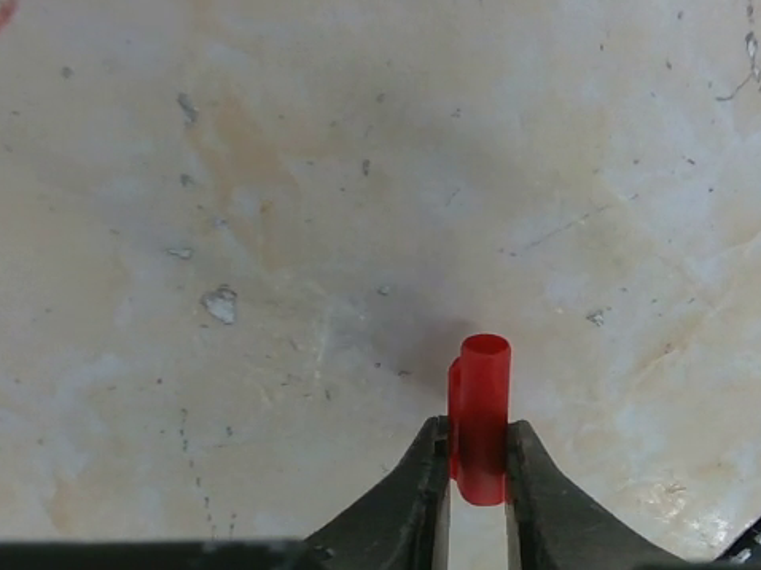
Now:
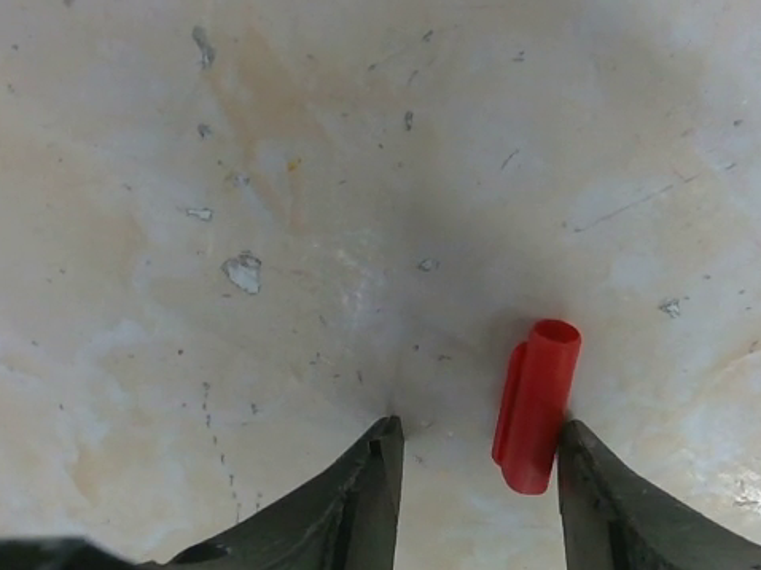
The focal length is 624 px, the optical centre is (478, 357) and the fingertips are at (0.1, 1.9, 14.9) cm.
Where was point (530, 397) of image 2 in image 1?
[470, 404]
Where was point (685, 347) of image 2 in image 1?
[611, 352]
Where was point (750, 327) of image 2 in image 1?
[664, 331]
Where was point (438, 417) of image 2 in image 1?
[401, 428]
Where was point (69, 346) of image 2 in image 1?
[50, 382]
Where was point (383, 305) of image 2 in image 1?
[348, 328]
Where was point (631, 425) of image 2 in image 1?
[571, 424]
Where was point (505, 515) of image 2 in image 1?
[464, 514]
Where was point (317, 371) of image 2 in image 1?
[288, 392]
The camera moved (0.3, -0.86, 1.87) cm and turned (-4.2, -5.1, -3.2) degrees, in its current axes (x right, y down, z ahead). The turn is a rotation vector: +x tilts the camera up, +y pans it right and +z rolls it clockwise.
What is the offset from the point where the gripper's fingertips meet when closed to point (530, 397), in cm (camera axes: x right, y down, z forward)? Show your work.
Same point in image 1: (470, 404)
Lens distortion: small
Without the rotation = (470, 404) rotated by (4.2, 5.1, 3.2) degrees = (524, 359)
Shift in y = 359 - 397 = -38 px
Pixels from centre = 359 - 357 = 2 px
Depth = (focal length * move down - pixels from centre * move ahead) / shift = (624 * (-0.86) - 2 * 1.87) / (-38) = (-536.64 - 3.74) / (-38) = -540.38 / (-38) = 14.2 cm
Right of the camera = (x - centre x) * depth / focal length = (530 - 478) * 14.2 / 624 = 1.2 cm
Down from the camera = (y - centre y) * depth / focal length = (397 - 357) * 14.2 / 624 = 0.9 cm
From the fingertips = (right, down, depth) - fingertips = (1.2, 0.9, 14.2) - (0.1, 1.9, 14.9) = (1.1, -1.0, -0.7) cm
Between the fingers? maybe
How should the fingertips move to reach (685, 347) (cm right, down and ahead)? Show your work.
Same point in image 1: (611, 352)
Lens distortion: small
Without the rotation = (611, 352) rotated by (4.2, 5.1, 3.2) degrees = (672, 315)
Shift in y = 315 - 347 = -32 px
Pixels from centre = 315 - 357 = -42 px
Depth = (focal length * move down - pixels from centre * move ahead) / shift = (624 * (-0.86) - (-42) * 1.87) / (-32) = (-536.64 - (-78.54)) / (-32) = -458.1 / (-32) = 14.3 cm
Right of the camera = (x - centre x) * depth / focal length = (685 - 478) * 14.3 / 624 = 4.7 cm
Down from the camera = (y - centre y) * depth / focal length = (347 - 357) * 14.3 / 624 = -0.2 cm
From the fingertips = (right, down, depth) - fingertips = (4.7, -0.2, 14.3) - (0.1, 1.9, 14.9) = (4.6, -2.1, -0.6) cm
Between the fingers? maybe
